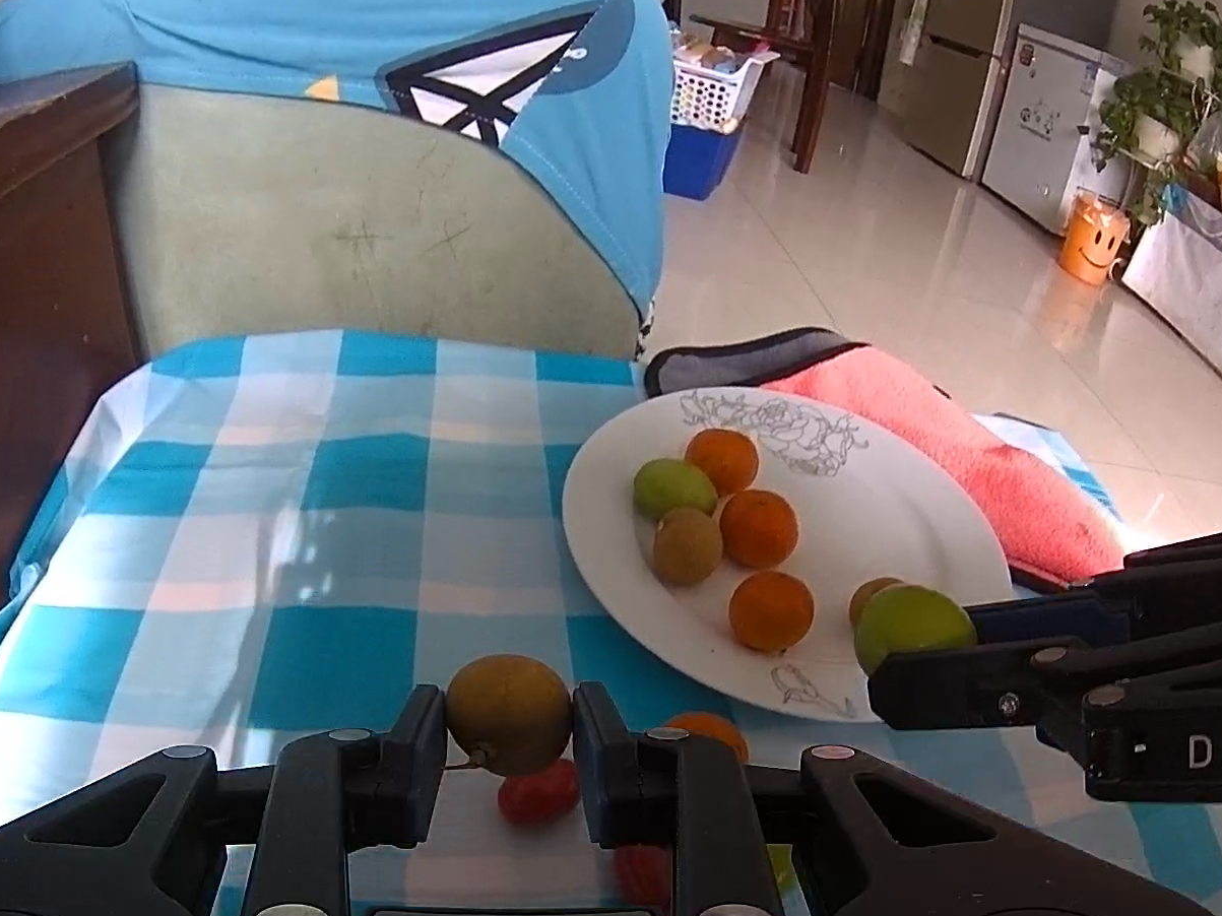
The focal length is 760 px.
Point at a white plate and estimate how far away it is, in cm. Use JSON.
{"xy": [878, 512], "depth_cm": 33.3}
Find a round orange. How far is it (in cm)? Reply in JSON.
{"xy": [759, 521], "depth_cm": 29.2}
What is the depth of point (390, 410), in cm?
38.6
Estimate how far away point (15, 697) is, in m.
0.237
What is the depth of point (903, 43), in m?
2.752
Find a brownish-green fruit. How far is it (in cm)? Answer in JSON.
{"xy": [505, 705], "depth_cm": 14.1}
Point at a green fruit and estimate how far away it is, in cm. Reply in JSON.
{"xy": [906, 617], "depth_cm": 16.8}
